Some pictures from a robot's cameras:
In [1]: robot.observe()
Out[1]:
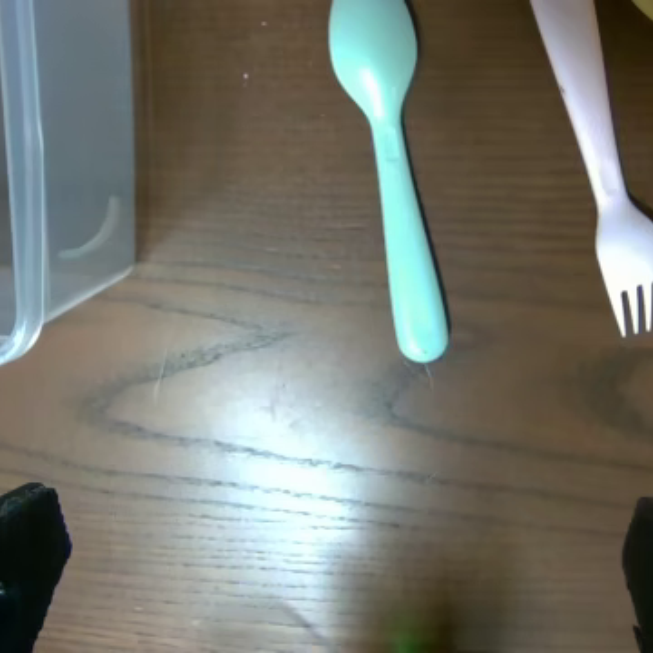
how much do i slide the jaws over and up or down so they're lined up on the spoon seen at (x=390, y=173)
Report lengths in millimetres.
Right 22 mm, then up 27 mm

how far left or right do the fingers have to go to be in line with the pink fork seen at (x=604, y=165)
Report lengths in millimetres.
Right 105 mm

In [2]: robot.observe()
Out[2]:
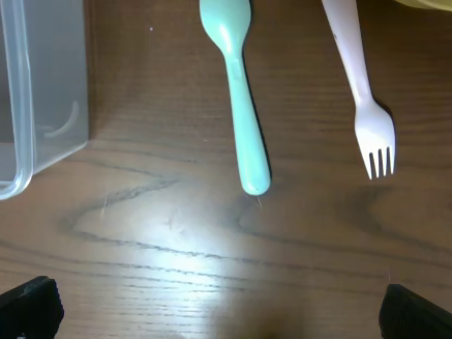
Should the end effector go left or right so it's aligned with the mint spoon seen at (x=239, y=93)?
Right

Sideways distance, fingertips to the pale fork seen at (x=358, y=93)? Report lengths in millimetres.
Right 98 mm

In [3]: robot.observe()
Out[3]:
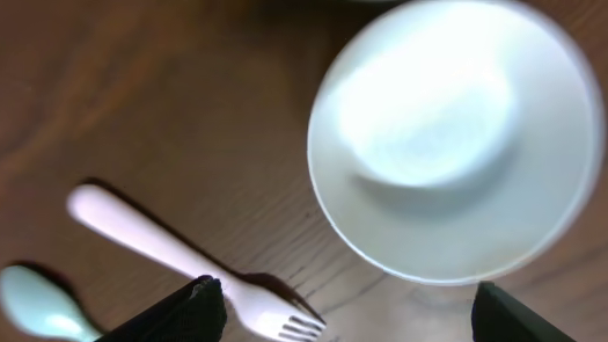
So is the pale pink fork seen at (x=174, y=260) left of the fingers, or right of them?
Left

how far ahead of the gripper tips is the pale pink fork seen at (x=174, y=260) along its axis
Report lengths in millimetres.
Around 99 mm

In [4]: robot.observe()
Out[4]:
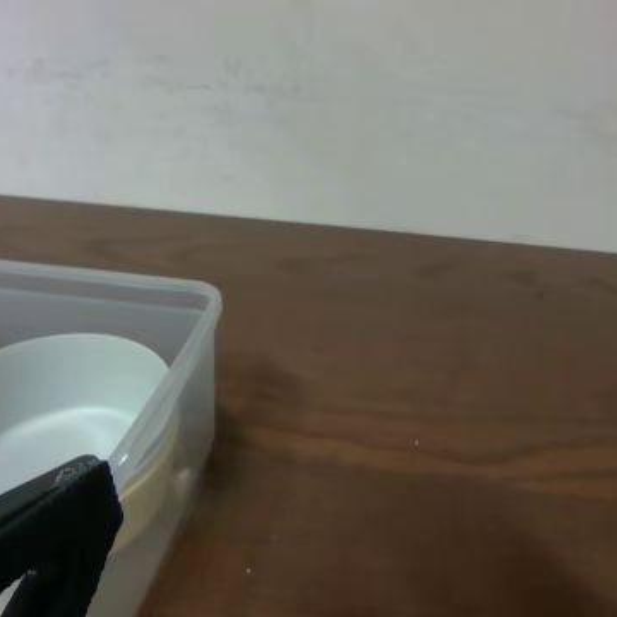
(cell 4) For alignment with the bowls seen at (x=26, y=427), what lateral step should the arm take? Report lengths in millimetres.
Left 186 mm

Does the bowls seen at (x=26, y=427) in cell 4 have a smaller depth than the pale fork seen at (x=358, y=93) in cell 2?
No

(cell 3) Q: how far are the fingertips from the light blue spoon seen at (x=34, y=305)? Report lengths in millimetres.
Around 219 mm

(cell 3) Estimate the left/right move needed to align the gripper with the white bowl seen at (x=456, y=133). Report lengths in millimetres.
Right 59 mm

